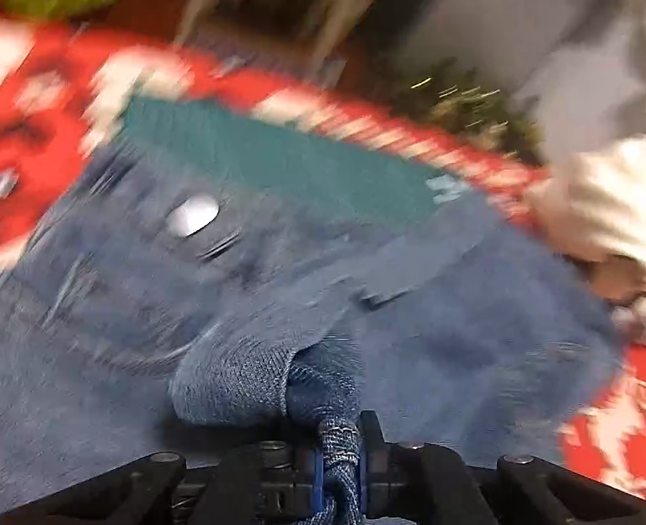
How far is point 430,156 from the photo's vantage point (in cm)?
44.8

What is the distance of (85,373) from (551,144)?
5.930 feet

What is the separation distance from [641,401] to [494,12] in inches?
57.51

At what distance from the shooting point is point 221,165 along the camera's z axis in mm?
317

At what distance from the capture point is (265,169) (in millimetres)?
335

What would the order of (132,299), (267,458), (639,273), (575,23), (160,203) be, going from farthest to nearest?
(575,23), (639,273), (160,203), (132,299), (267,458)

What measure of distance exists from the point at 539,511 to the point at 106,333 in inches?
7.29

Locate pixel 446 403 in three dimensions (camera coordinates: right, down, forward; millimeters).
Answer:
(68, 78, 261)

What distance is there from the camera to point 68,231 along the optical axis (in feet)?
0.711

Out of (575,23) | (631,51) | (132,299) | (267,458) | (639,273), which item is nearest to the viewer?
(267,458)

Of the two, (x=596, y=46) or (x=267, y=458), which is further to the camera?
(x=596, y=46)

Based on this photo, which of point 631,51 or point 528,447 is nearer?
point 528,447

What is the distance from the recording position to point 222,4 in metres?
1.463

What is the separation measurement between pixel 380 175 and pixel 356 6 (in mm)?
1393

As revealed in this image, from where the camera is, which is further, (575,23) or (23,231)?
(575,23)

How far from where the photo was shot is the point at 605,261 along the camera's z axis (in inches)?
15.55

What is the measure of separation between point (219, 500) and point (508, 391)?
0.251m

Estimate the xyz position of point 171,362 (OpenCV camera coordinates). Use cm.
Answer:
(-6.7, 4.3, 20.7)

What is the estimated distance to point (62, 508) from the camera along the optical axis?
0.070 m

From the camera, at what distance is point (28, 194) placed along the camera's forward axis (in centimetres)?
24.0

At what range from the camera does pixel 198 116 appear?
1.109ft

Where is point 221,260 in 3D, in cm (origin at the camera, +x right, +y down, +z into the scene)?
(-5.2, -0.1, 25.2)

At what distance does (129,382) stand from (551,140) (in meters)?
1.800
